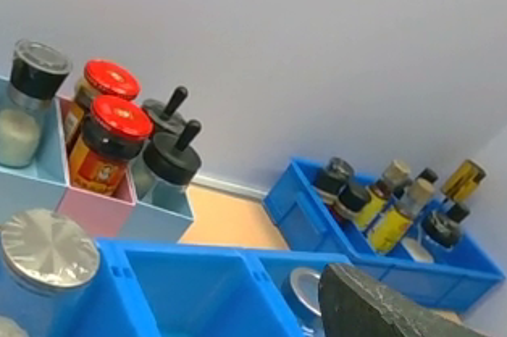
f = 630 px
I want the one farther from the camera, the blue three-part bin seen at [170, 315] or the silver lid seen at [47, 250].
The blue three-part bin, it's more distant.

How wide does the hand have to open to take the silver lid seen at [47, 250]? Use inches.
The silver lid seen at [47, 250]: about 2.6 inches.

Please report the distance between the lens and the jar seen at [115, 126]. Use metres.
Looks like 0.605 metres.

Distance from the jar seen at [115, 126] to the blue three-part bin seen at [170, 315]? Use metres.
The distance is about 0.186 metres.

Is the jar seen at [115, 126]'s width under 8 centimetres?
Yes.

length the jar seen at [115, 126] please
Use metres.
About 0.098 metres, I think.

